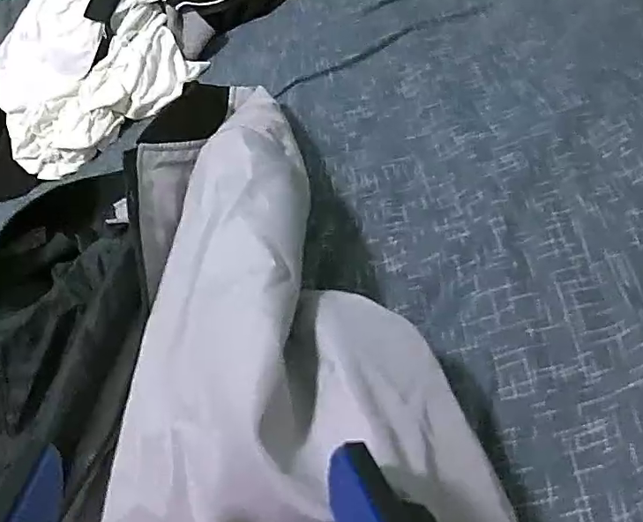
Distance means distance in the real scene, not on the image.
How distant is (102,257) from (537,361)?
261mm

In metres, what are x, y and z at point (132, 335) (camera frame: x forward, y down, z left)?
(0.270, 0.039, 0.098)

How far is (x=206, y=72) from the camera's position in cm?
55.2

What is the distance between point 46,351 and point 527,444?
10.13 inches

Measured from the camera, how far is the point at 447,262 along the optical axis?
0.26 meters

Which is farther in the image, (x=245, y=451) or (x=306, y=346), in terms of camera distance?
(x=306, y=346)

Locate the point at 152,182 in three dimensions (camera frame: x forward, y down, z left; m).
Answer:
(0.309, -0.048, 0.099)

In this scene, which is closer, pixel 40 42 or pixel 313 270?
pixel 313 270

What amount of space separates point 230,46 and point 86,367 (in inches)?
17.16

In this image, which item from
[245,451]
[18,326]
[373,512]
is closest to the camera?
[373,512]

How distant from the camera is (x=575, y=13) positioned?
0.35 m

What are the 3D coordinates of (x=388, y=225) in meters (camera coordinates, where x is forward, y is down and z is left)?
(0.294, -0.019, -0.037)

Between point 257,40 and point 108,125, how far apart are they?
18.5cm

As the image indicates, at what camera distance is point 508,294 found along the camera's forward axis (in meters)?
0.23

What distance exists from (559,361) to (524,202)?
0.09m

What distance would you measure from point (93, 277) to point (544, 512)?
0.28 metres

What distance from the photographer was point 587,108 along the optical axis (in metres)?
0.28

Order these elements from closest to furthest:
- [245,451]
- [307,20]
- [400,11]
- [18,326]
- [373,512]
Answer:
[373,512], [245,451], [18,326], [400,11], [307,20]

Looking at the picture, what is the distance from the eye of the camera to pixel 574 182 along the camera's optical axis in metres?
0.26

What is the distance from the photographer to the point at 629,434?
0.553ft

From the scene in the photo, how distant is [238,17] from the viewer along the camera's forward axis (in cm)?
60.3

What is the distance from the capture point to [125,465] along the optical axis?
0.19 metres
